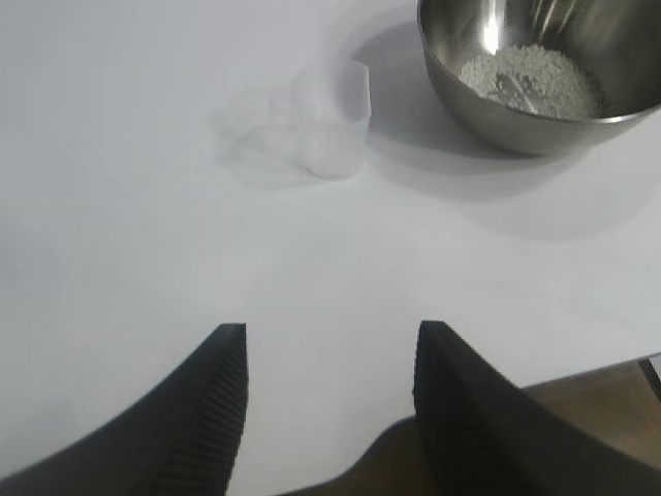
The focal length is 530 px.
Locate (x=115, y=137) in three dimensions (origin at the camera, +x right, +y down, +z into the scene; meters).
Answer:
(-0.171, -0.074, 0.414)

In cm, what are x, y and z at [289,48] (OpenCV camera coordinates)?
(-4.1, -16.3, 46.7)

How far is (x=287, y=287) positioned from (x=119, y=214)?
0.134 m

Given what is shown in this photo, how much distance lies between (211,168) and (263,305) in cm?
11.9

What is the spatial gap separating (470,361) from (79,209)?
0.351 meters

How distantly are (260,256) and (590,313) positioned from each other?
214 millimetres

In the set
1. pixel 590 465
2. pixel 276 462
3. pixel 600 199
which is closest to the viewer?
pixel 590 465

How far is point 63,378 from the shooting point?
31.8cm

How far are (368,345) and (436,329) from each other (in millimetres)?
216

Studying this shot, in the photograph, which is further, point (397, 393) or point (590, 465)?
point (397, 393)

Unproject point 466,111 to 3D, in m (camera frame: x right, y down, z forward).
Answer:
(0.081, -0.077, 0.334)

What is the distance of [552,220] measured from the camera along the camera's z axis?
1.222 feet

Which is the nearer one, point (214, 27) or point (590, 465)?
point (590, 465)

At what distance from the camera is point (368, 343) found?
0.327 m

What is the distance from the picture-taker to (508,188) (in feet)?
1.266

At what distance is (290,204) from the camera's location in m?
0.380

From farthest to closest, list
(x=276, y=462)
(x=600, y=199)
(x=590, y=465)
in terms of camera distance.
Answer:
(x=600, y=199) > (x=276, y=462) > (x=590, y=465)

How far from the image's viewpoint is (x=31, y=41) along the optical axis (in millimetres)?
471

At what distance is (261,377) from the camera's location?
1.031 ft

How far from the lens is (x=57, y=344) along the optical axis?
0.329 meters

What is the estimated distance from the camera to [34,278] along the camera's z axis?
1.154 feet

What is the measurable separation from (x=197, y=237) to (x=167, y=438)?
0.991 feet

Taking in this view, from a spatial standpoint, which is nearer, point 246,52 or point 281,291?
point 281,291
